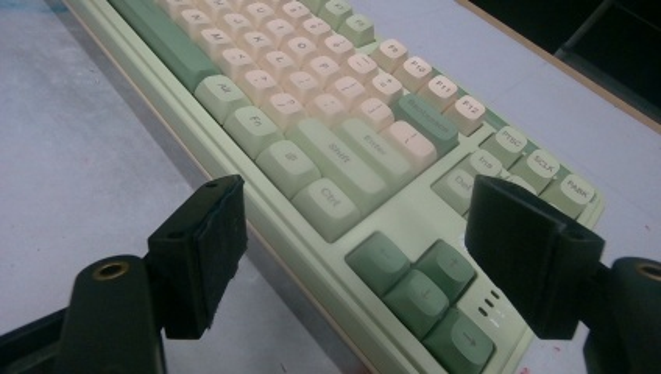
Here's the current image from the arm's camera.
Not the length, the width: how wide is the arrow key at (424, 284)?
0.7 inches.
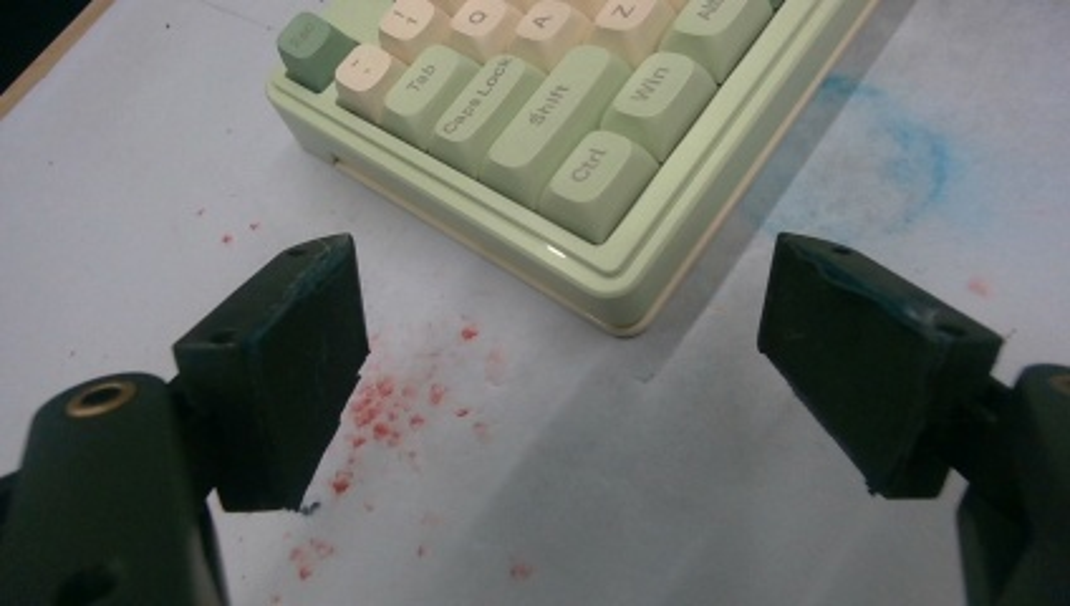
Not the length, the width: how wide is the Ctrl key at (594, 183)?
0.9 inches.
